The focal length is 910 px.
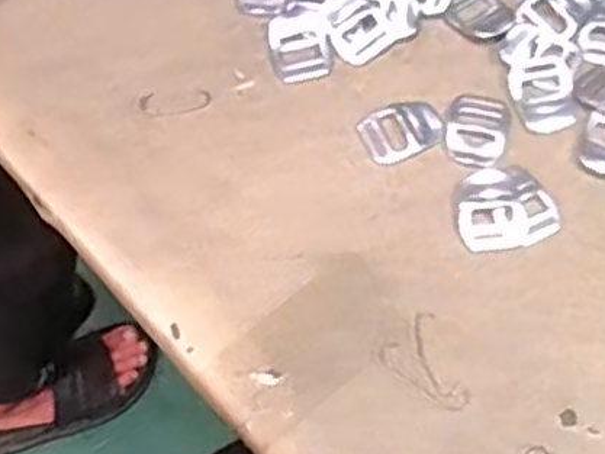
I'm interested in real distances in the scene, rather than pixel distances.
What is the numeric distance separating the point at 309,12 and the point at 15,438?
0.88 meters

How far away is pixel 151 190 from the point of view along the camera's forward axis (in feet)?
1.43

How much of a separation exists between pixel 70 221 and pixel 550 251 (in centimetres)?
22.4

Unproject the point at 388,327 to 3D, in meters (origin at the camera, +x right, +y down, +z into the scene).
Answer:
(0.038, 0.045, 0.405)

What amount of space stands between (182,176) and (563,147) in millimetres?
185

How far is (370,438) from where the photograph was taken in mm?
384

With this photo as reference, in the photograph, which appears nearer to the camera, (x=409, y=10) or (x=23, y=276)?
(x=409, y=10)

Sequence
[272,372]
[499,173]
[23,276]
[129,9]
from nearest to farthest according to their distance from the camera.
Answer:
[272,372] → [499,173] → [129,9] → [23,276]

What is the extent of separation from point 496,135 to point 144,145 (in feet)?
0.56

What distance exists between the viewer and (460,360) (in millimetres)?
400

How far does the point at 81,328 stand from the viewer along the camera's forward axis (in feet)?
4.06

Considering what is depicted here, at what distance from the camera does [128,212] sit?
0.43 m

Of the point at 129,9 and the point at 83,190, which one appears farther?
the point at 129,9

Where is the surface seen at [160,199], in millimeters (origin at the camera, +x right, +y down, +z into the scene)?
(-67, -13, 433)

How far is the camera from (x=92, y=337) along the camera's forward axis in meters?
1.24

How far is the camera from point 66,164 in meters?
0.44

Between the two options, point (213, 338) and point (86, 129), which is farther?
point (86, 129)

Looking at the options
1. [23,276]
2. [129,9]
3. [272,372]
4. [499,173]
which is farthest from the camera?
[23,276]

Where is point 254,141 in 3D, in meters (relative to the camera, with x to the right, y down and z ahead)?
(-0.023, -0.042, 0.448)

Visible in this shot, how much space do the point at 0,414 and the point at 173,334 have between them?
2.739ft

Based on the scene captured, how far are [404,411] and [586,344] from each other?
8.7 centimetres

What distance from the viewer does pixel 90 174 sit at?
0.44 metres

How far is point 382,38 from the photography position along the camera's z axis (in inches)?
18.57
